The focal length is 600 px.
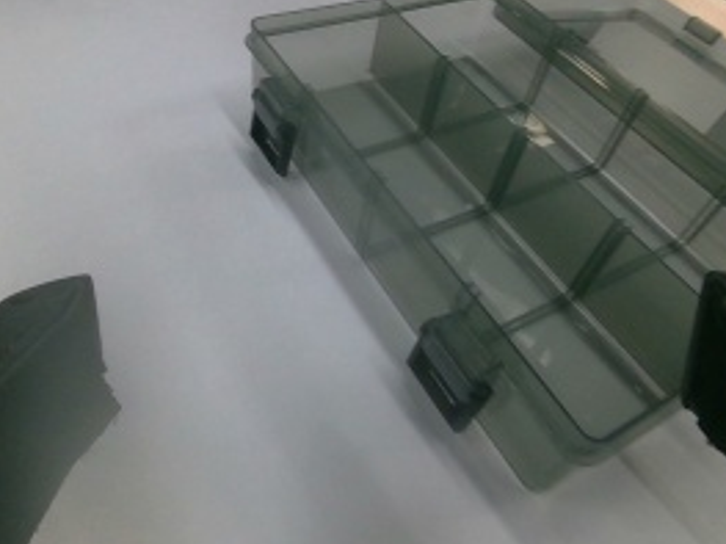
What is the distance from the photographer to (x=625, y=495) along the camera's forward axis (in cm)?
17.9

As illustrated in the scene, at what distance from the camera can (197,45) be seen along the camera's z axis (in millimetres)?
286

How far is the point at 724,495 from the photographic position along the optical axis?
183mm

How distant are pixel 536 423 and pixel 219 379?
0.092 metres

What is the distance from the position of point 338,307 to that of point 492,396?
62mm

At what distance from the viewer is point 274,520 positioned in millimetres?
159

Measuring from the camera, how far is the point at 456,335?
0.167 metres

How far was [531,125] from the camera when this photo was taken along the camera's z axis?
0.926 ft

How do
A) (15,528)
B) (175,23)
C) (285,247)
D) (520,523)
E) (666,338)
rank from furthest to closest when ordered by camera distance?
(175,23)
(285,247)
(666,338)
(520,523)
(15,528)

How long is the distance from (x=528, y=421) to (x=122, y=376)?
116mm

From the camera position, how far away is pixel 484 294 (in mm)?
216

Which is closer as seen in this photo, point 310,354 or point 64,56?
point 310,354

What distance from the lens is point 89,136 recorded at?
23.7cm

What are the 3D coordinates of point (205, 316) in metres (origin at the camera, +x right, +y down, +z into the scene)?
(-0.051, 0.014, 0.194)

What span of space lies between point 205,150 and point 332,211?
0.062 meters

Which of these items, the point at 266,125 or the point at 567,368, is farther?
the point at 266,125

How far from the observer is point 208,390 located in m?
0.178

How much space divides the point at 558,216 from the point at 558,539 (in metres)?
0.104

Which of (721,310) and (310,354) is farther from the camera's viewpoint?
(310,354)

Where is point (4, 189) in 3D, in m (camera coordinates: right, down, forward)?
(-0.133, -0.031, 0.214)

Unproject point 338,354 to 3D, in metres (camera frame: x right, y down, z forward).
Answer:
(-0.008, 0.026, 0.193)

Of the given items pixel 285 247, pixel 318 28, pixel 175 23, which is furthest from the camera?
pixel 175 23

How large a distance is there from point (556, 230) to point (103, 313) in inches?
6.18
